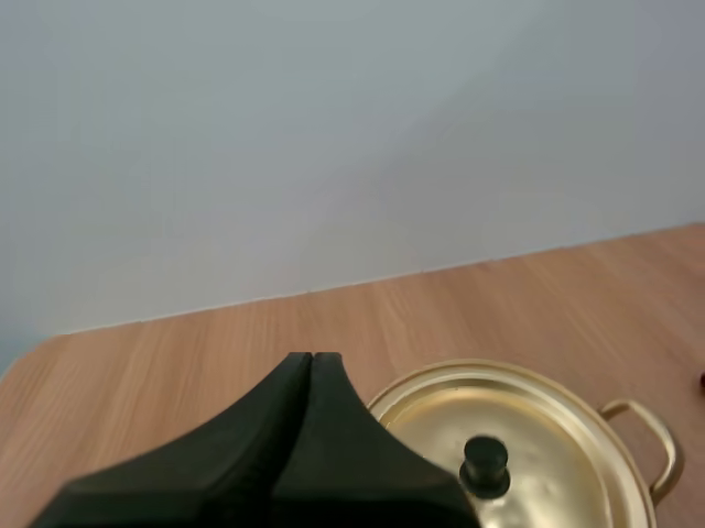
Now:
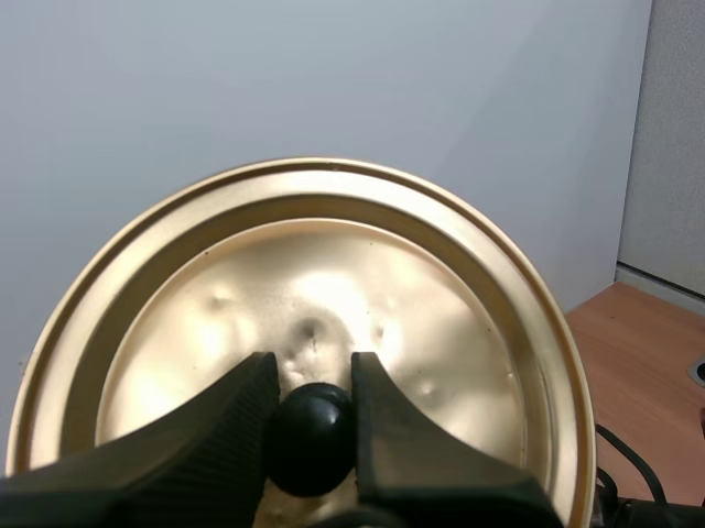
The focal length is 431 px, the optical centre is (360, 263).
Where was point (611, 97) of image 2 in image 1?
out of view
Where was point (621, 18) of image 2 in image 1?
out of view
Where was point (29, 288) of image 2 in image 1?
out of view
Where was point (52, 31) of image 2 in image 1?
out of view
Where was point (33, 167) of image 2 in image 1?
out of view
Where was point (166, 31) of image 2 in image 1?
out of view
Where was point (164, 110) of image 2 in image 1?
out of view
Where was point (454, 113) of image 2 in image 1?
out of view
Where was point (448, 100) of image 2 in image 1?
out of view
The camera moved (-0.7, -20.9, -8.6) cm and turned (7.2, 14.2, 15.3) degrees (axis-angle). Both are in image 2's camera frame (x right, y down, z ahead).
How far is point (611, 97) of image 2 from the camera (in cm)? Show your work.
In image 1: out of view, so can't triangulate
Depth by eye ≈ 61.9 cm
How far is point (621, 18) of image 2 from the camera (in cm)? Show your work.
In image 1: out of view, so can't triangulate
Depth by eye ≈ 57.1 cm
